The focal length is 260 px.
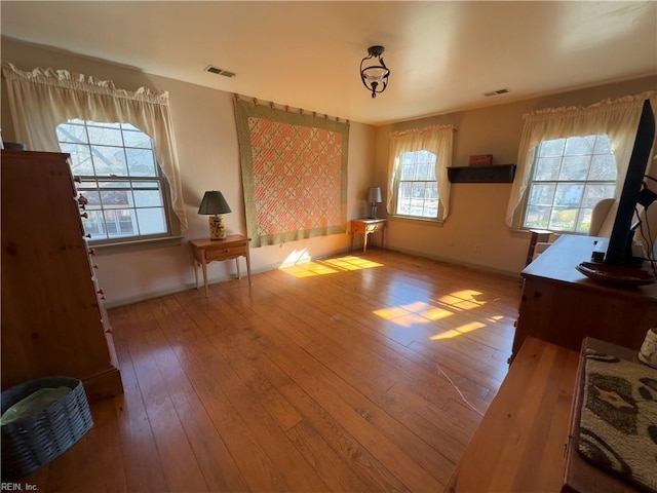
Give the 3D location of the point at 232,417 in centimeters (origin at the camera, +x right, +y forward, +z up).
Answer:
(-54, 146, -96)

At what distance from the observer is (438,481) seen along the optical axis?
3.73ft

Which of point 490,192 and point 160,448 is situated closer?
point 160,448

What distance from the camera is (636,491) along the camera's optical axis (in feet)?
1.66

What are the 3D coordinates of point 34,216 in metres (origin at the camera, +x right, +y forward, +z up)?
(-1.46, 1.29, 0.15)

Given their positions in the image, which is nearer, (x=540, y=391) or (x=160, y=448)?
(x=540, y=391)

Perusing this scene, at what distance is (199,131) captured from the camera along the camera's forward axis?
9.84 ft

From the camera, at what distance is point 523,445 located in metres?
0.77

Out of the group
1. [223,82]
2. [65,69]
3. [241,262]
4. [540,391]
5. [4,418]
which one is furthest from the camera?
[241,262]

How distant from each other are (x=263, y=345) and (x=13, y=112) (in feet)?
8.79

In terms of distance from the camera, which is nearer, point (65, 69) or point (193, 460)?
point (193, 460)

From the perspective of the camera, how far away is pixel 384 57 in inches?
89.4

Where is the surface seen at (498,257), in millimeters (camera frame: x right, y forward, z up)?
(2491, 3803, -158)

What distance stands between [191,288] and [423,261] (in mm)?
3564

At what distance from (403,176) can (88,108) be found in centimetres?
429

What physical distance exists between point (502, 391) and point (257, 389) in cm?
135

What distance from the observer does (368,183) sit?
511cm

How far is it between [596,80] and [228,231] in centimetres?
448

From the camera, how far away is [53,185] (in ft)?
4.33

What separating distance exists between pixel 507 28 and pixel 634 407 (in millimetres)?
2322

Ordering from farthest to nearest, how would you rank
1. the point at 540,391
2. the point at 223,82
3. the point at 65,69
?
the point at 223,82 → the point at 65,69 → the point at 540,391

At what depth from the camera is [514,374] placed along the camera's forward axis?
104 centimetres

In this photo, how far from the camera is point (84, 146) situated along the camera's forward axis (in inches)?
94.4
